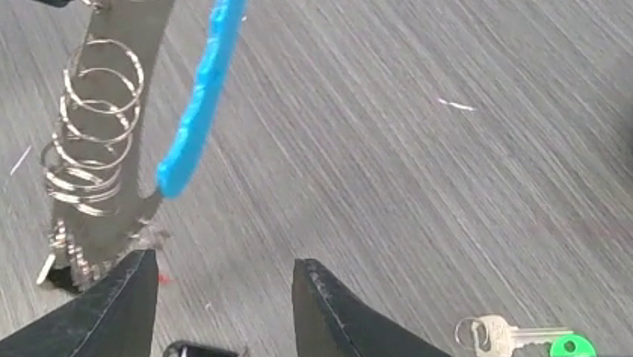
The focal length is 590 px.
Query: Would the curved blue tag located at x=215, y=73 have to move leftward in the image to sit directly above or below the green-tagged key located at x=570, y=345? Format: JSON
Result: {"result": "no"}
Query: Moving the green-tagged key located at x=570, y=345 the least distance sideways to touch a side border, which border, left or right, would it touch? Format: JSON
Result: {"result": "right"}
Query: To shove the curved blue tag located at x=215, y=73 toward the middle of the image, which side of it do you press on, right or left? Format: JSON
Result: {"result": "left"}
